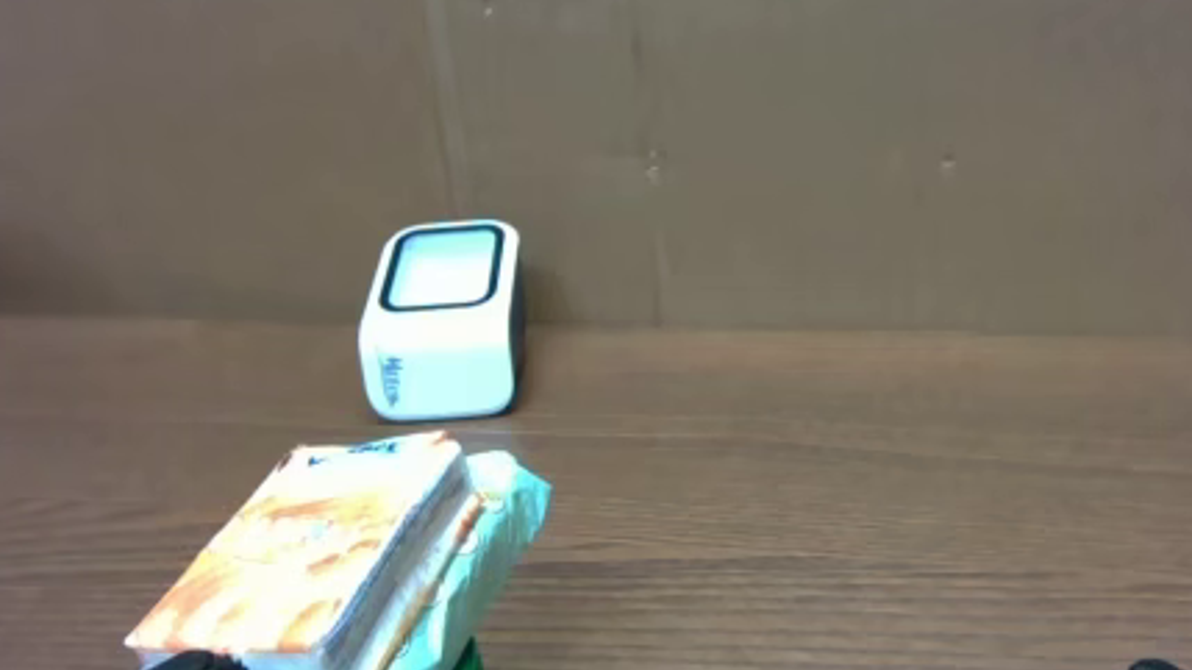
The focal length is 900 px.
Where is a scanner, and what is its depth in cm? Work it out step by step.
Position in the image: (445, 315)
Endpoints: (362, 321), (520, 321)
Size in the image = 520 - 362 = 158 px
True size ~ 9.3 cm
Depth = focal length * true size / size in the image = 900 * 9.3 / 158 = 53.0 cm
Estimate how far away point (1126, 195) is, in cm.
55.1
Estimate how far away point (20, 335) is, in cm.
73.3
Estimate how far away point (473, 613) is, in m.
0.237
